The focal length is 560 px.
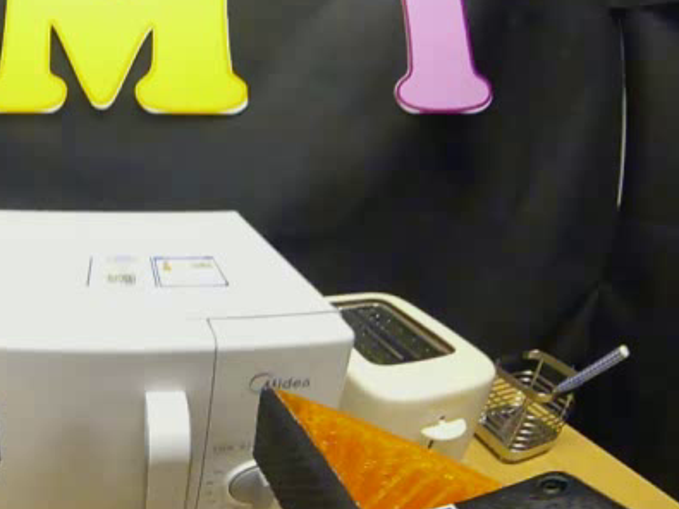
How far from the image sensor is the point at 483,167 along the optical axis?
810mm

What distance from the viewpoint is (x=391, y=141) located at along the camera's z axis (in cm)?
74.3

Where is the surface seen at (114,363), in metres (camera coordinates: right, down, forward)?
(-0.095, 0.058, 0.226)

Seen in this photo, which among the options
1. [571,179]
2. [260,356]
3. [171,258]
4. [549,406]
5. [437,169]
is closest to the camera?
[260,356]

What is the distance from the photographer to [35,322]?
222mm

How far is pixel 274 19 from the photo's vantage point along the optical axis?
0.66 meters

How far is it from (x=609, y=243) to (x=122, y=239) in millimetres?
898

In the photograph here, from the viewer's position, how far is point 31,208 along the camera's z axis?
579mm

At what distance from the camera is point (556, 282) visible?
3.048ft

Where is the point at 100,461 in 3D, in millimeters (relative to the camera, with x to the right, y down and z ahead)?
(-109, 125, 244)

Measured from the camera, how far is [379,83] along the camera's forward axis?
0.72 meters

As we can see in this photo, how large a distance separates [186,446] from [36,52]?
557 mm

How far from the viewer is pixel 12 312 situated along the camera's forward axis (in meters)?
0.23

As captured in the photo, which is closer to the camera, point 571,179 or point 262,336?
point 262,336

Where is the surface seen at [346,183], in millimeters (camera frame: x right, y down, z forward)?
(11, -106, 734)

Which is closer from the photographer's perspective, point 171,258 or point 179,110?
point 171,258

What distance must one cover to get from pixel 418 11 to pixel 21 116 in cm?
56.7

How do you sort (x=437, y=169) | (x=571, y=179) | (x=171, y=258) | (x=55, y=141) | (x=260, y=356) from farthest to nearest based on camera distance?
1. (x=571, y=179)
2. (x=437, y=169)
3. (x=55, y=141)
4. (x=171, y=258)
5. (x=260, y=356)

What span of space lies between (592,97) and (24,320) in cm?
92.9

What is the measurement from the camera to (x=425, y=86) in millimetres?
743

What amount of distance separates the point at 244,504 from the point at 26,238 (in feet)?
0.83

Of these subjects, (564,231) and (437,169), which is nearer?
(437,169)

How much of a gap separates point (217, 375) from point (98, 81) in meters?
0.50
